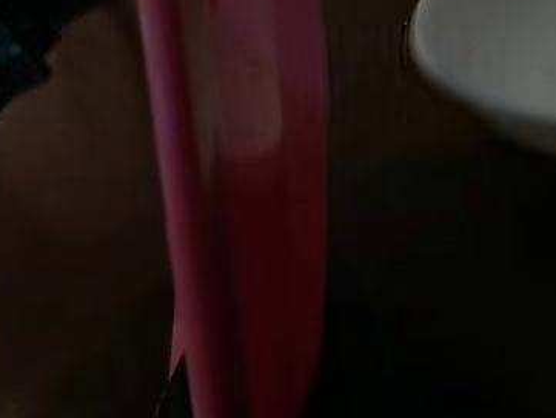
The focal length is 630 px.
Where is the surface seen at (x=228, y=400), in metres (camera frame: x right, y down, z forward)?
(-0.005, 0.018, 0.060)

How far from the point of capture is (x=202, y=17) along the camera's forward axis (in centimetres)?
6.2

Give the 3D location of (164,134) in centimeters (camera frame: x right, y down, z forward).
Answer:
(-1.1, -0.7, 6.0)

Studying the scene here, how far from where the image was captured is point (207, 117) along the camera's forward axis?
6.2 centimetres

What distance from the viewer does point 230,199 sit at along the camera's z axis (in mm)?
65

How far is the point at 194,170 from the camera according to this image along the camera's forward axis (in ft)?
0.20

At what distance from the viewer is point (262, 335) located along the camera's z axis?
0.217ft

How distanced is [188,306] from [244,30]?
36 millimetres

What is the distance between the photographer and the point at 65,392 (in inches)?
10.86

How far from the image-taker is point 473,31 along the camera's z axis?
0.853 ft

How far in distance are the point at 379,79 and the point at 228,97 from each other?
24.7 centimetres

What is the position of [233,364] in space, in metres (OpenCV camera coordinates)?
(-0.004, 0.015, 0.059)

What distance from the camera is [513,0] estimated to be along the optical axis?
272 mm

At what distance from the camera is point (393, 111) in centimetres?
28.4
